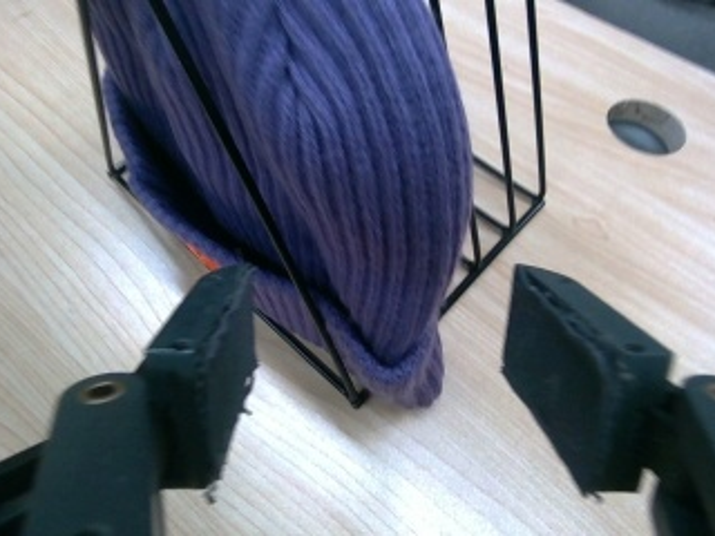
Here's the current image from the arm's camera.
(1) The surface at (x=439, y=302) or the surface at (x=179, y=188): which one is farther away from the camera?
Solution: the surface at (x=179, y=188)
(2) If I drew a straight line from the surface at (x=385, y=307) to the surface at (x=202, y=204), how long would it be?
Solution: 4.0 in
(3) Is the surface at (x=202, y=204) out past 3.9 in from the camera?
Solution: yes
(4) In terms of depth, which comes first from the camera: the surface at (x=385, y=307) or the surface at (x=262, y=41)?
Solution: the surface at (x=262, y=41)
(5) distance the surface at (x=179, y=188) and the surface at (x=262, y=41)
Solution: 4.9 in
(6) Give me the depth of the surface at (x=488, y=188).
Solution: 11.1 in
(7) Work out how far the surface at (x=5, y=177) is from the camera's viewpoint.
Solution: 10.5 in
